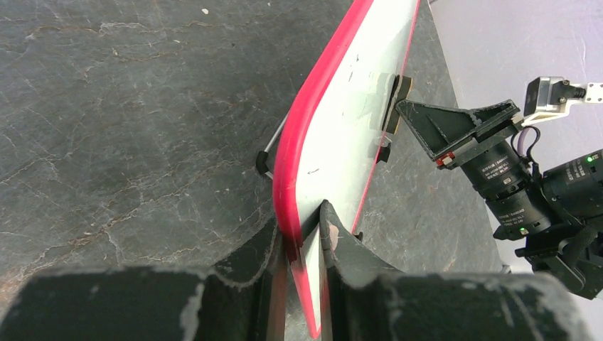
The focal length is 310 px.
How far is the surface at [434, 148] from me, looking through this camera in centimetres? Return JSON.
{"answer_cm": 36}
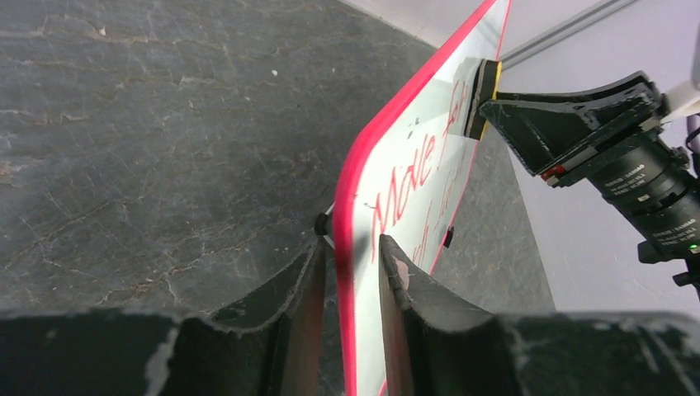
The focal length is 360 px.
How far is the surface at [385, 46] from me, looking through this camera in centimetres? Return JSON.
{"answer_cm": 57}
